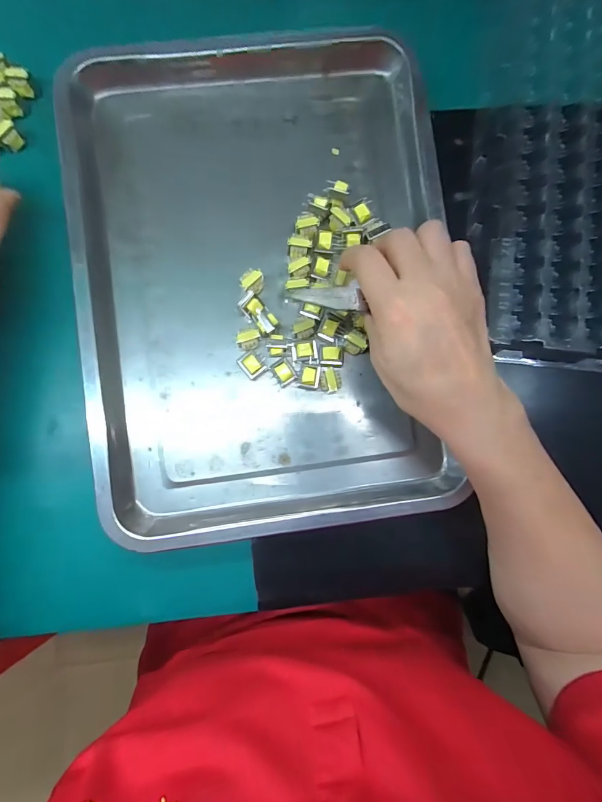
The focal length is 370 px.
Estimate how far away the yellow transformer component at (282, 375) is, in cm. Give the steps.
Edge pixels: (276, 362), (291, 383)
Actual span ≈ 2.1 cm
Apparent span = √((291 - 276)² + (383 - 362)²) = 26 px
Distance = focal length · actual span / apparent span = 370 · 2.1 / 26 = 29.9 cm
